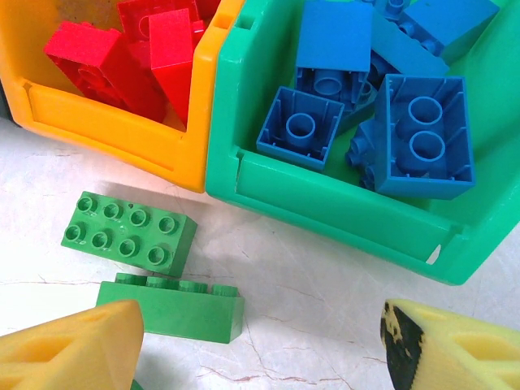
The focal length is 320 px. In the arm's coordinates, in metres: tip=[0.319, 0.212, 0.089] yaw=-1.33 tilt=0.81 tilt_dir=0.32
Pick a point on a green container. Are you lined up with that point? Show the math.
Green container: pixel (341, 207)
Where the gripper would land if it went straight down: (274, 314)
Gap right in the image ≈ 0.032 m
Gap up in the image ≈ 0.043 m
Image right, in the arm's axes = (cos(yaw), sin(yaw)) = (cos(-1.33), sin(-1.33)) = (0.238, -0.971)
Image up, in the arm's axes = (-sin(yaw), cos(yaw)) = (0.971, 0.238)
Move = gap right * image right + gap up * image up = 0.032 * (0.238, -0.971) + 0.043 * (0.971, 0.238) = (0.049, -0.021) m
New position = tip + move = (0.319, 0.212) + (0.049, -0.021) = (0.368, 0.191) m
Distance to move = sqrt(0.049^2 + (-0.021)^2) = 0.053 m
Lined up (within 0.02 m)? 0.053 >= 0.02, so no
